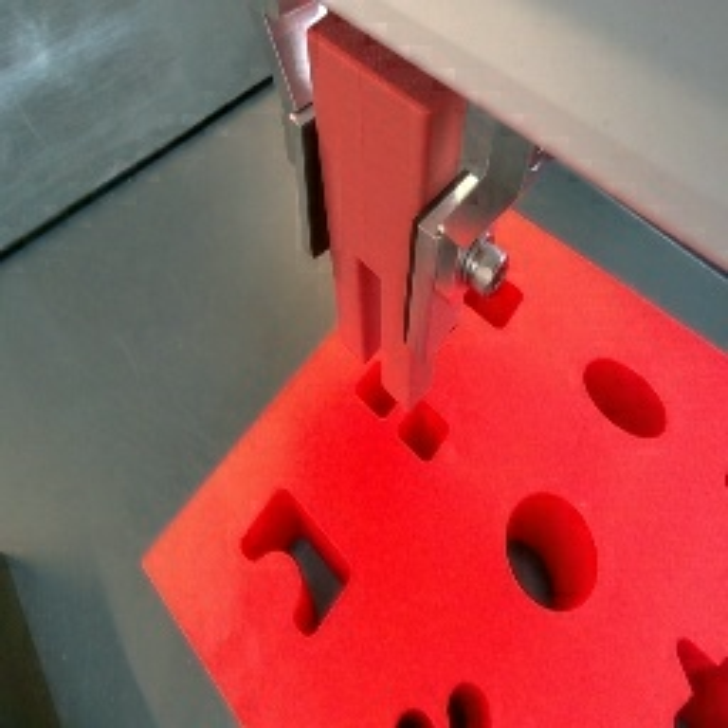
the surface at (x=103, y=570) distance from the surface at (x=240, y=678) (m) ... 0.11
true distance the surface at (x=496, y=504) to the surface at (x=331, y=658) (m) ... 0.08
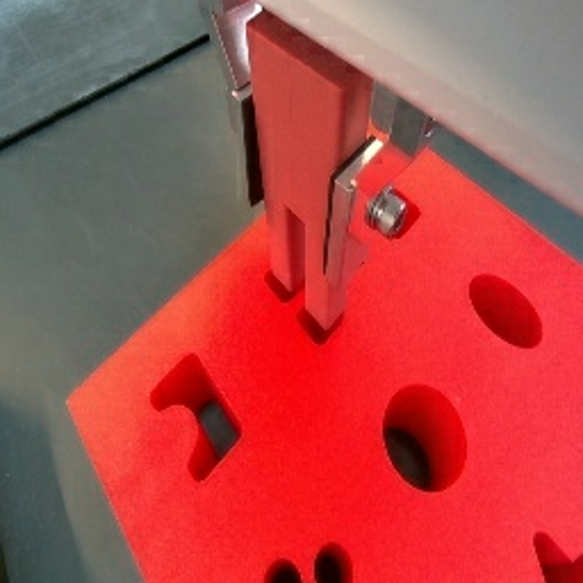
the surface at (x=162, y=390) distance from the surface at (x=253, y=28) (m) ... 0.13
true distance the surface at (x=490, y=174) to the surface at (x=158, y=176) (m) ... 0.27
